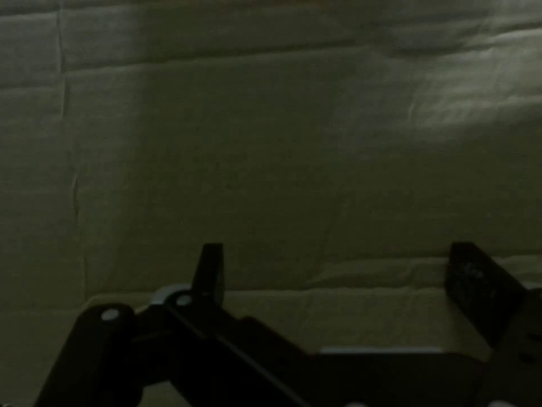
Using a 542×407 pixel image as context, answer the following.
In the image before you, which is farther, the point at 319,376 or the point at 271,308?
the point at 271,308

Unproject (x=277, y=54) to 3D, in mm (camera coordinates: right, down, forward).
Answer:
(2, -57, 158)

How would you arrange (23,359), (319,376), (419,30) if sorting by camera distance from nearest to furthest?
(319,376)
(419,30)
(23,359)

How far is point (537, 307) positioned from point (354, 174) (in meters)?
0.075

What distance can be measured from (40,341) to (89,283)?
40mm

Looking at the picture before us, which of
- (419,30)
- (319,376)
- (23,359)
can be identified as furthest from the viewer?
(23,359)

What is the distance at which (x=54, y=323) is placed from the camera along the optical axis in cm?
18.8

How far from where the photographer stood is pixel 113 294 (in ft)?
0.599

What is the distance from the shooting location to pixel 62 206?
0.583 ft

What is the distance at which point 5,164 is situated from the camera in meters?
0.176

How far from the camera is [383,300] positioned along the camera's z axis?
0.171 metres

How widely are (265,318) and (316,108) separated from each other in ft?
0.295

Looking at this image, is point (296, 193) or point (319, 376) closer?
point (319, 376)

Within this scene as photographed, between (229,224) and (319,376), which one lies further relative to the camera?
(229,224)

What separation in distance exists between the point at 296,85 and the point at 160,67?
0.177 ft

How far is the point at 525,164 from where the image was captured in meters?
0.157

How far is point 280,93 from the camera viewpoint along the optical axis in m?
0.161

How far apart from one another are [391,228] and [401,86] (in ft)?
0.177

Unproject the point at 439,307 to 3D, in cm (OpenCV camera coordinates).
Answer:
(6.8, 4.2, 16.9)

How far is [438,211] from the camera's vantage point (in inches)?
6.39

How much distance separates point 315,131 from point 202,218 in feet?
0.191

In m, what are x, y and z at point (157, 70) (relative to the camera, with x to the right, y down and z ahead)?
(-0.045, -0.053, 0.163)

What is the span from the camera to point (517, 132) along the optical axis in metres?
0.155
